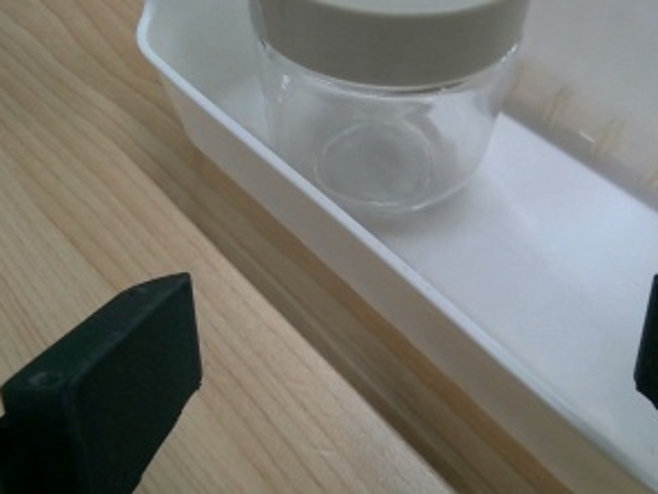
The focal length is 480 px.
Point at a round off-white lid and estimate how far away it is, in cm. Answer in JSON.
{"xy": [388, 43], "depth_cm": 11.0}
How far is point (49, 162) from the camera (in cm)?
19.8
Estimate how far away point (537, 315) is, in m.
0.17
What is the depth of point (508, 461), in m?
0.14
